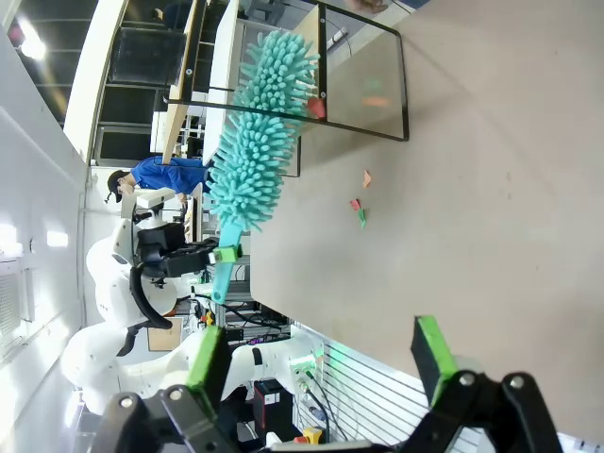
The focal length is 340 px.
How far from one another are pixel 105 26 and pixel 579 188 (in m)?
5.80

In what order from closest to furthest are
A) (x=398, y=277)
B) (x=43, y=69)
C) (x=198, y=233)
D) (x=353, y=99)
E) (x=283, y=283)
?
(x=398, y=277) → (x=353, y=99) → (x=283, y=283) → (x=198, y=233) → (x=43, y=69)

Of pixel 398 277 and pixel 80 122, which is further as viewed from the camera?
pixel 80 122

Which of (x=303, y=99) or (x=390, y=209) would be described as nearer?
(x=303, y=99)

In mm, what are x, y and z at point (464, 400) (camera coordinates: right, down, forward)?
(51, 53, 89)

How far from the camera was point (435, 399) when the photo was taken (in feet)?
0.34

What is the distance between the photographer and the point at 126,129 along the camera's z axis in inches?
191.87

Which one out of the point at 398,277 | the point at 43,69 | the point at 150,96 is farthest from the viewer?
the point at 150,96

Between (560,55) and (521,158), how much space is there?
5.22 inches

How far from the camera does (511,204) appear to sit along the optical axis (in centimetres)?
33.5

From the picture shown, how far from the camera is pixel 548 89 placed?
0.28 m

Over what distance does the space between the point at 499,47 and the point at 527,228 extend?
228mm

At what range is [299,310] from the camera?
0.84 meters

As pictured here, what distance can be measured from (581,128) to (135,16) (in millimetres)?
5903

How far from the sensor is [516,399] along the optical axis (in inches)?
3.28

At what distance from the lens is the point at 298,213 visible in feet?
2.81

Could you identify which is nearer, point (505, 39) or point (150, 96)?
point (505, 39)

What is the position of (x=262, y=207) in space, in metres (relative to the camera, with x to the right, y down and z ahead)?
(-0.054, -0.034, 0.456)

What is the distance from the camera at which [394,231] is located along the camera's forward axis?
52.8 cm

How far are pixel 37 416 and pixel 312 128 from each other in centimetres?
386.0

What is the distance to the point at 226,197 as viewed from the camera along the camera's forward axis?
0.45m

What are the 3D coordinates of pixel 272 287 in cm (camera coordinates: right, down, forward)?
(-9.3, 16.7, 102.2)

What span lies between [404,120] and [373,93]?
0.367 ft
